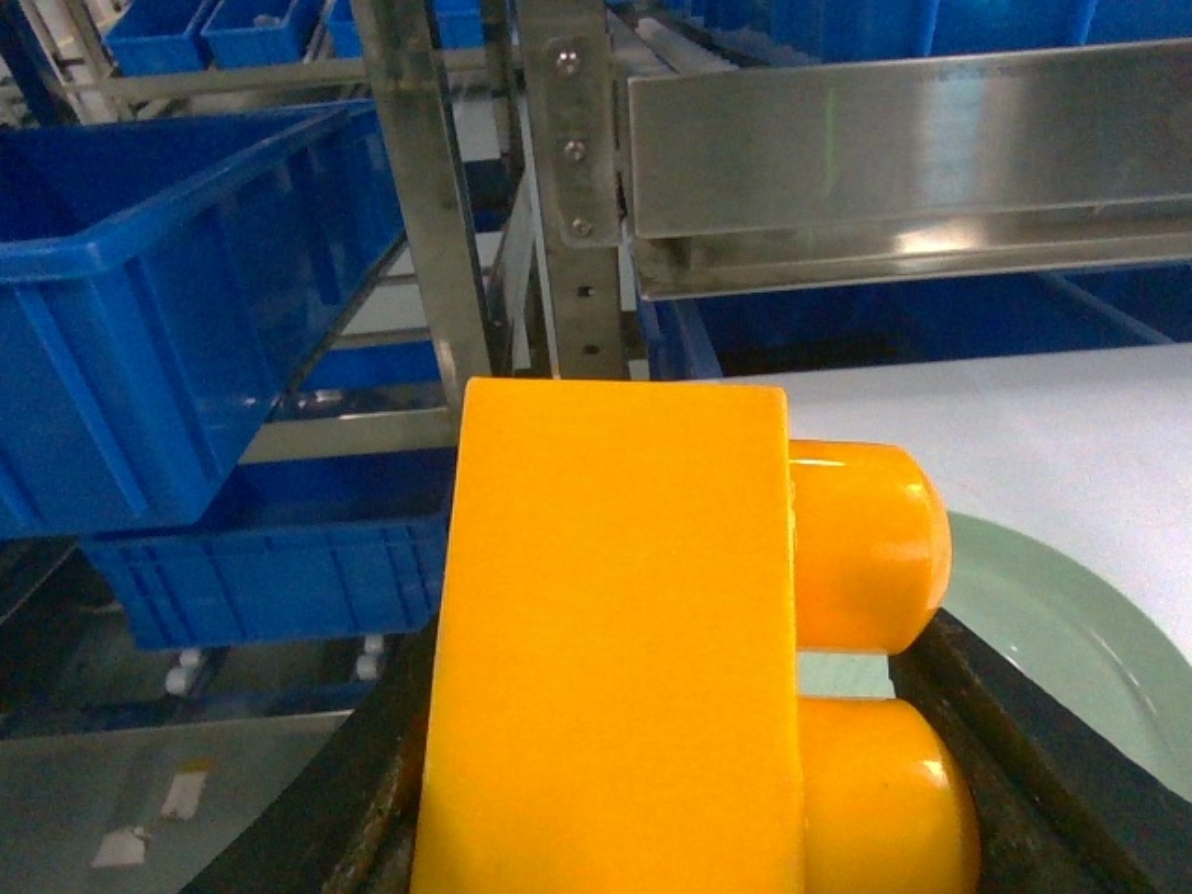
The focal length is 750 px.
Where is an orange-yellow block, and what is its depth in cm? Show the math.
Position in the image: (615, 740)
Edges: (440, 636), (794, 636)
Size in pixels = 794 - 440 = 354 px
Real size ≈ 3.6 cm
Depth = focal length · real size / size in pixels = 750 · 3.6 / 354 = 7.6 cm
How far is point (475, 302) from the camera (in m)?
0.489
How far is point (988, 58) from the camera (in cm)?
31.1
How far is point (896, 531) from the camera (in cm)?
8.2
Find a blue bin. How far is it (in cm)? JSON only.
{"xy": [311, 548], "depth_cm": 81.3}
